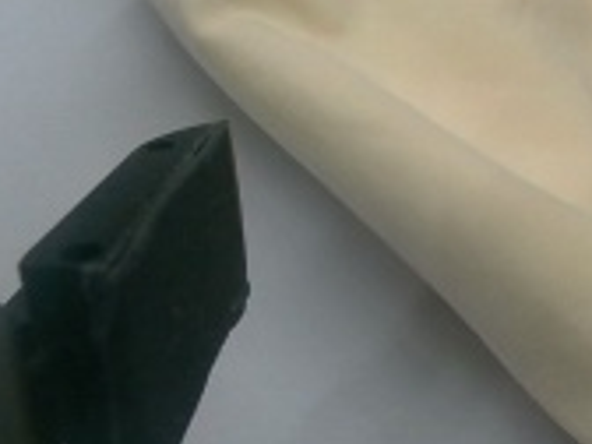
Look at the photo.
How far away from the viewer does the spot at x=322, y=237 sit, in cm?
18
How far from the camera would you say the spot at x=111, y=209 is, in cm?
9
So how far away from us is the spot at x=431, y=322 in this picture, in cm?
17
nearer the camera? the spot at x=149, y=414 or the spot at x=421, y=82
spot at x=149, y=414
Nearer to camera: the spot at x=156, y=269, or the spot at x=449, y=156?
spot at x=156, y=269
